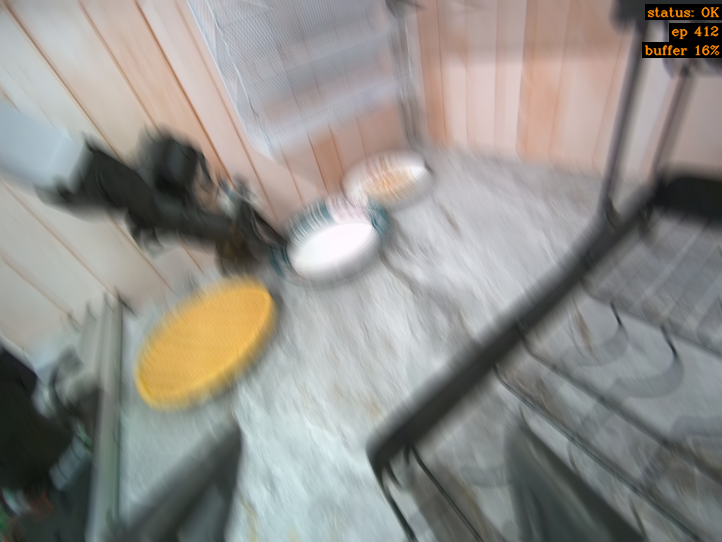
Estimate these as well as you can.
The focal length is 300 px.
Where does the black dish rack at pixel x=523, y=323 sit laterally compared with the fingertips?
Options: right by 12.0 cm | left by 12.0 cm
right by 12.0 cm
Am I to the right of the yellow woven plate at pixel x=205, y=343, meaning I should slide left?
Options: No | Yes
Yes
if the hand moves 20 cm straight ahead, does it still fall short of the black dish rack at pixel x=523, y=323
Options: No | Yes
No
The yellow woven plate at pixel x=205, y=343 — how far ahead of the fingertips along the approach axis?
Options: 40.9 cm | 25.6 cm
25.6 cm
